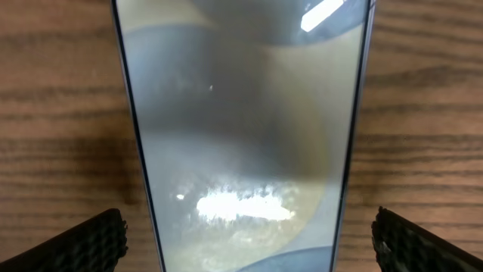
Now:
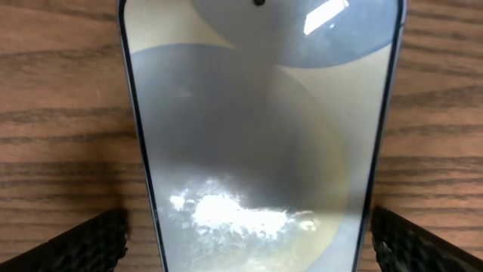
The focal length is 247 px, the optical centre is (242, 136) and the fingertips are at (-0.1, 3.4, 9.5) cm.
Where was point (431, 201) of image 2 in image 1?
[409, 178]
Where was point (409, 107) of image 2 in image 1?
[385, 86]
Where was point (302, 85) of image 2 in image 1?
[281, 63]
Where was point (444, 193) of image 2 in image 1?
[421, 170]
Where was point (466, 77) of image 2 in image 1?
[438, 57]
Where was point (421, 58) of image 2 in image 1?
[395, 39]
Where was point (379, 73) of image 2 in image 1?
[353, 51]
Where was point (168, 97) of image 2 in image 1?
[159, 76]
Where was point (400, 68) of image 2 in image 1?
[375, 48]
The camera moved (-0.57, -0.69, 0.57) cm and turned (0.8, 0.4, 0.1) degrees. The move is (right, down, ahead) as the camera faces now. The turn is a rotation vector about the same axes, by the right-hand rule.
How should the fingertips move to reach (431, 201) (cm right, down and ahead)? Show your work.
In image 1: (409, 178)
Lens distortion: small
With the camera's turn undone = (409, 178) rotated by (-0.8, -0.4, -0.1) degrees = (407, 181)
Shift in x = 407 − 431 = -24 px
Pixels from centre = 407 − 242 = 165 px
Depth = (focal length × move right − pixels from centre × move ahead) ÷ shift = (247 × (-0.57) − 165 × 0.57) ÷ (-24) = (-140.79 − 94.05) ÷ (-24) = -234.84 ÷ (-24) = 9.8 cm
Right of the camera = (x − centre x) × depth ÷ focal length = (431 − 242) × 9.8 ÷ 247 = 7.5 cm
Down from the camera = (y − centre y) × depth ÷ focal length = (201 − 136) × 9.8 ÷ 247 = 2.6 cm
From the fingertips = (right, down, depth) − fingertips = (7.5, 2.6, 9.8) − (-0.1, 3.4, 9.5) = (7.6, -0.8, 0.3) cm
Between the fingers? no
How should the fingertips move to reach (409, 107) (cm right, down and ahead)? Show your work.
In image 1: (385, 86)
Lens distortion: small
With the camera's turn undone = (385, 86) rotated by (-0.8, -0.4, -0.1) degrees = (382, 90)
Shift in x = 382 − 409 = -27 px
Pixels from centre = 382 − 242 = 140 px
Depth = (focal length × move right − pixels from centre × move ahead) ÷ shift = (247 × (-0.57) − 140 × 0.57) ÷ (-27) = (-140.79 − 79.8) ÷ (-27) = -220.59 ÷ (-27) = 8.2 cm
Right of the camera = (x − centre x) × depth ÷ focal length = (409 − 242) × 8.2 ÷ 247 = 5.5 cm
Down from the camera = (y − centre y) × depth ÷ focal length = (107 − 136) × 8.2 ÷ 247 = -1.0 cm
From the fingertips = (right, down, depth) − fingertips = (5.5, -1.0, 8.2) − (-0.1, 3.4, 9.5) = (5.6, -4.4, -1.3) cm
Between the fingers? no
